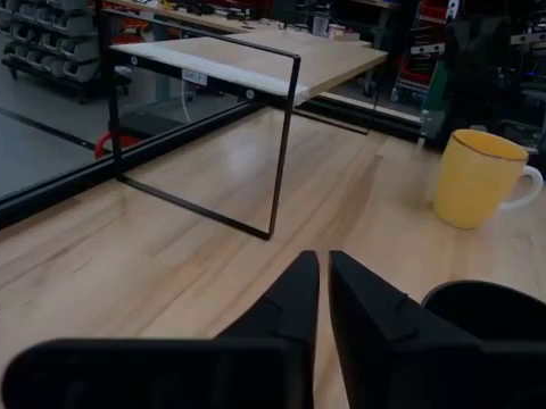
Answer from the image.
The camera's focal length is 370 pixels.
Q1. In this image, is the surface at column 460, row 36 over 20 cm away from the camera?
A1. Yes

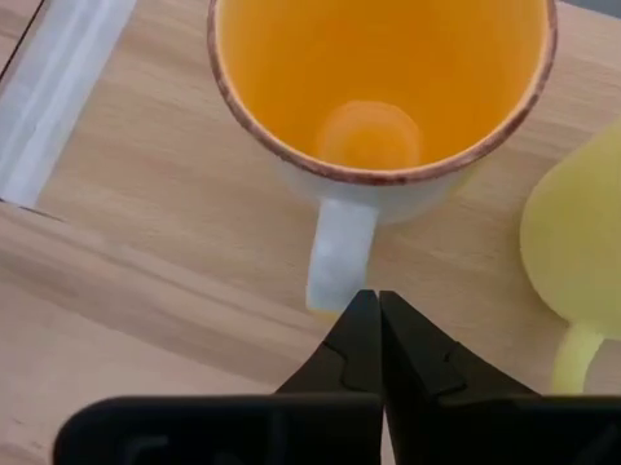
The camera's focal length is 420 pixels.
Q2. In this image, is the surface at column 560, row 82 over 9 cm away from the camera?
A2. Yes

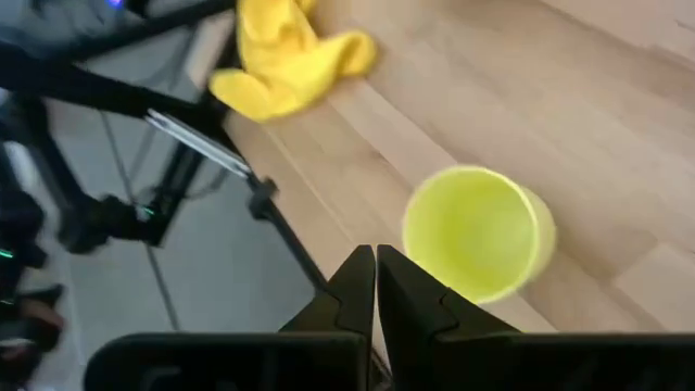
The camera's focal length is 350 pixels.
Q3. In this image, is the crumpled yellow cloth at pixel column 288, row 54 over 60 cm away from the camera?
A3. No

